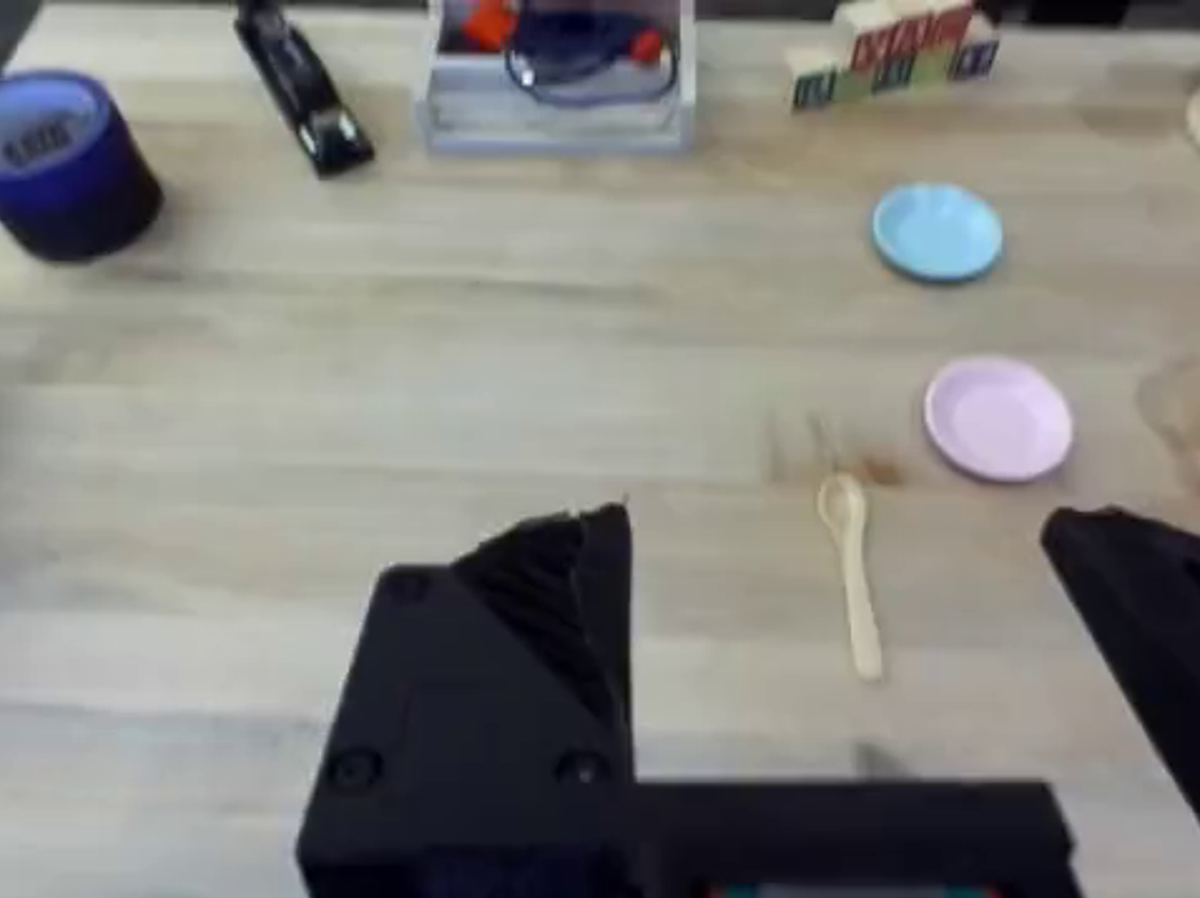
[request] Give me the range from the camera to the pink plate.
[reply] The depth of the pink plate is 50.3 centimeters.
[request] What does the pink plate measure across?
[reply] The breadth of the pink plate is about 7.9 centimeters.
